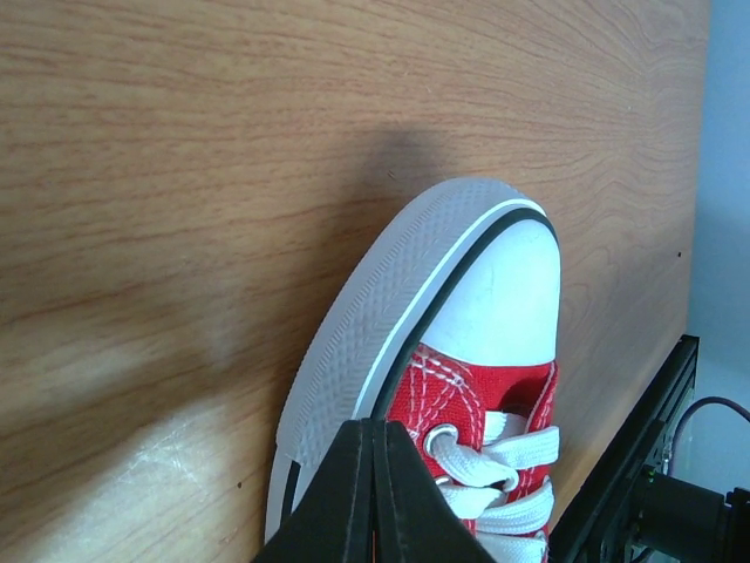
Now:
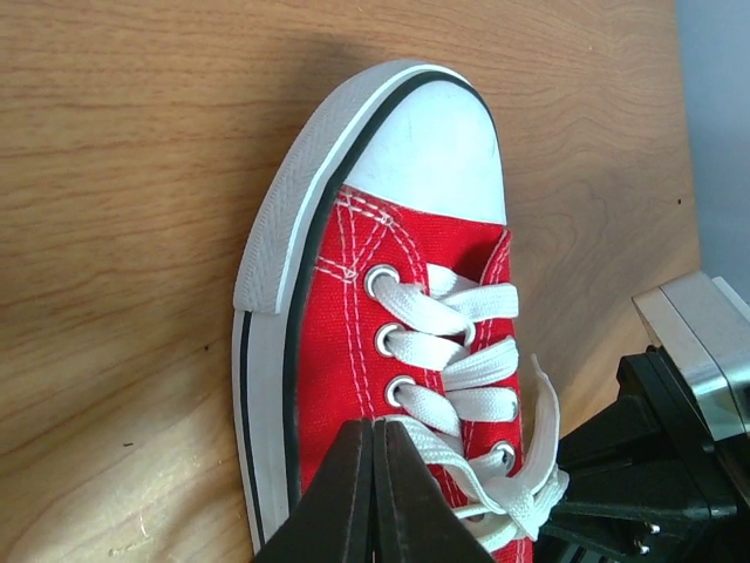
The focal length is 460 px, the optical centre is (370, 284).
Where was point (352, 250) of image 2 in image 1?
[419, 412]
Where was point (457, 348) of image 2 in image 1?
[497, 495]
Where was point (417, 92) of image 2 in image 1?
[503, 236]
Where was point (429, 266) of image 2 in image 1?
[486, 419]
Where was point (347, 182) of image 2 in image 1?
[424, 340]
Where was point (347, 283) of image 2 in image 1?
hidden
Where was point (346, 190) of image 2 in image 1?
[422, 351]
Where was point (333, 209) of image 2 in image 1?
[406, 370]
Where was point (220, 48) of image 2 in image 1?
[287, 151]
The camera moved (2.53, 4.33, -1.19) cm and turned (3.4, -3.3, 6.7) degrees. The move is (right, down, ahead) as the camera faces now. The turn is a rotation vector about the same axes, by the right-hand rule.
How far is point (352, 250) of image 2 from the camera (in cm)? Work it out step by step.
Match in image 1: (419, 412)
Lens distortion: small
Without the rotation = (419, 412) rotated by (-3.4, 3.3, -6.7) degrees = (464, 435)
Parallax in y = 435 - 250 = 185 px
Pixels from centre = 435 - 284 = 151 px
Depth = (focal length * move down - pixels from centre * move ahead) / parallax = (460 * 4.33 - 151 * (-1.19)) / 185 = (1991.8 - (-179.69)) / 185 = 2171.49 / 185 = 11.7 cm
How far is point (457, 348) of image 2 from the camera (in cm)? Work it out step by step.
Match in image 1: (497, 495)
Lens distortion: small
Without the rotation = (497, 495) rotated by (-3.4, 3.3, -6.7) degrees = (557, 515)
Parallax in y = 515 - 348 = 167 px
Pixels from centre = 515 - 284 = 231 px
Depth = (focal length * move down - pixels from centre * move ahead) / parallax = (460 * 4.33 - 231 * (-1.19)) / 167 = (1991.8 - (-274.89)) / 167 = 2266.69 / 167 = 13.6 cm
